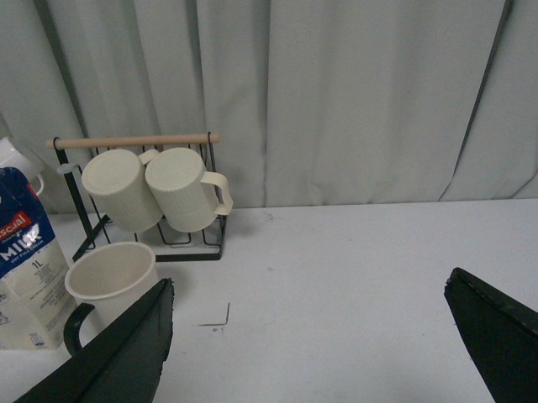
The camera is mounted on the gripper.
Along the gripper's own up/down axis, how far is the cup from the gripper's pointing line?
8.7 in down
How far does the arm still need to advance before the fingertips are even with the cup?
9.4 in
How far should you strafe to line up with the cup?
8.2 in to the left
